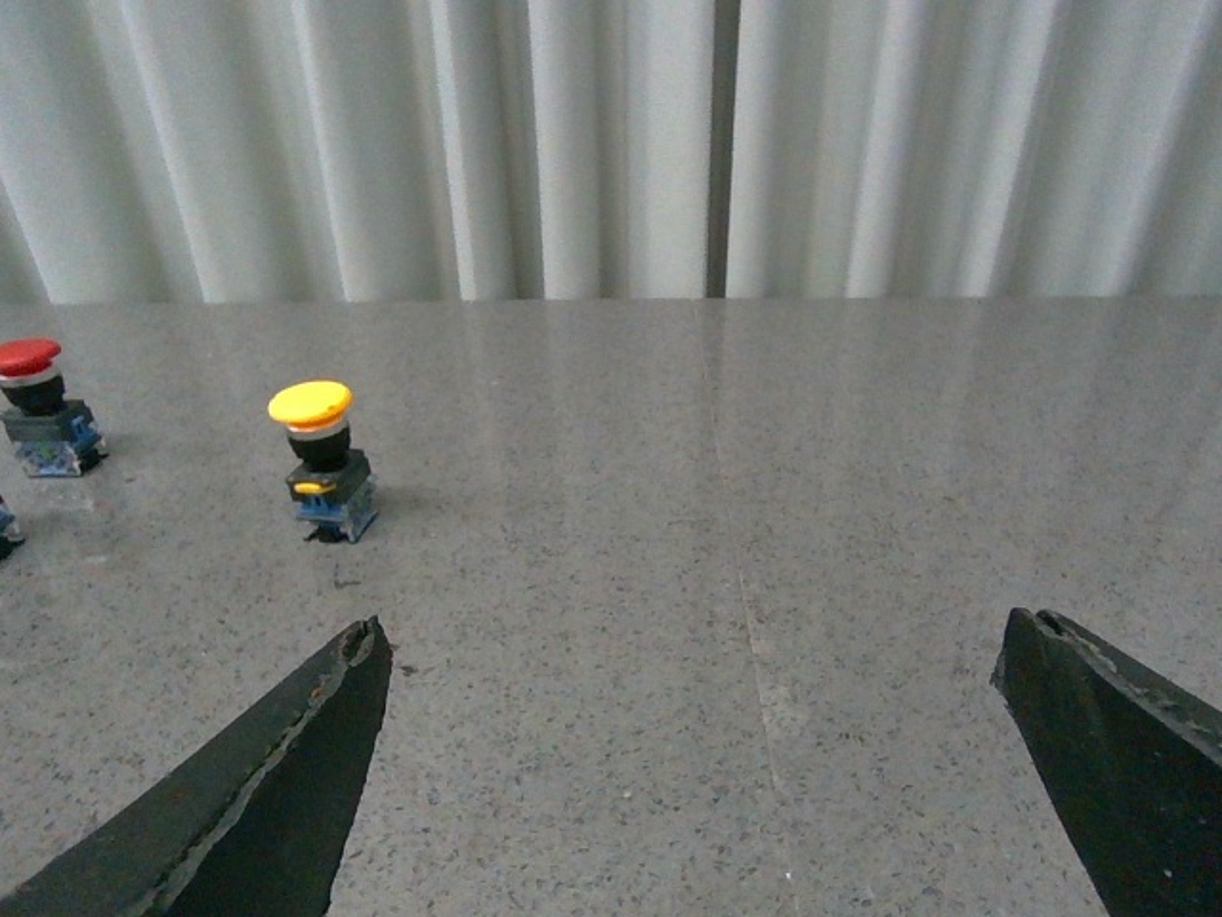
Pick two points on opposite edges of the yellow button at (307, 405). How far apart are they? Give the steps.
Real size ~ 3.8 cm
Edges: (268, 405), (348, 405)
Apparent size = 348 - 268 = 80 px
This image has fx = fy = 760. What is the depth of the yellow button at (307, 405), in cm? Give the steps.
Depth = focal length * real size / apparent size = 760 * 3.8 / 80 = 36.1 cm
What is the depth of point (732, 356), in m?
0.599
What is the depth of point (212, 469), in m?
0.456
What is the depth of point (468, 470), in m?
0.450
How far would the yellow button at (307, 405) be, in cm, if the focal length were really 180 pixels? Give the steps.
Depth = focal length * real size / apparent size = 180 * 3.8 / 80 = 8.6 cm
